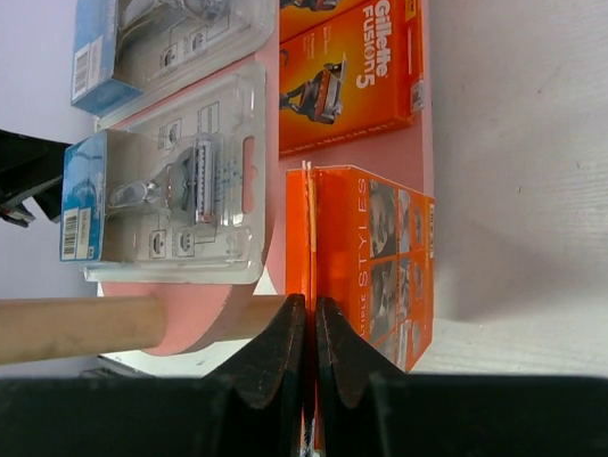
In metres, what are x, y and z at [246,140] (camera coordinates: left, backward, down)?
(0.027, -0.209, -0.040)

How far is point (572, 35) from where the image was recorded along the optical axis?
11.48 inches

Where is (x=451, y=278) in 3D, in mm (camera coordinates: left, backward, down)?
(-111, -334, 38)

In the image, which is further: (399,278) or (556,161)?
(556,161)

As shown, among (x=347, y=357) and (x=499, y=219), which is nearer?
(x=347, y=357)

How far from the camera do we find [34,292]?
75.0cm

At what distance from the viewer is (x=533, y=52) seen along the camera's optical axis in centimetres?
30.7

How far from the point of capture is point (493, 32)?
12.92 inches

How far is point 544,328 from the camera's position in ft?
0.938

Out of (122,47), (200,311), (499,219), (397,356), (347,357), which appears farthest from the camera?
(499,219)

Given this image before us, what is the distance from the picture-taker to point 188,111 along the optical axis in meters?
0.241

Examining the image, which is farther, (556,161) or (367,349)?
(556,161)

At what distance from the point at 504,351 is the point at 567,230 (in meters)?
0.091

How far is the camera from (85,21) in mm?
303

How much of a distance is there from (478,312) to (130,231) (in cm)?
24.2

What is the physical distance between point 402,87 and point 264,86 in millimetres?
149

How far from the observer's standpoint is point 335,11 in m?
0.368

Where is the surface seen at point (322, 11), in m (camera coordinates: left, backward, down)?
(-0.016, -0.377, -0.180)

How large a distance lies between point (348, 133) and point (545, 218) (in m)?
0.155

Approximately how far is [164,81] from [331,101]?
5.70 inches

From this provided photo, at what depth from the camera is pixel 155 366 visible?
0.618 m

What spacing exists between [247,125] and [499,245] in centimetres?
20.2

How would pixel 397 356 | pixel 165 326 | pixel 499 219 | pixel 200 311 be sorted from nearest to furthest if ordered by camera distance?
pixel 397 356, pixel 200 311, pixel 165 326, pixel 499 219
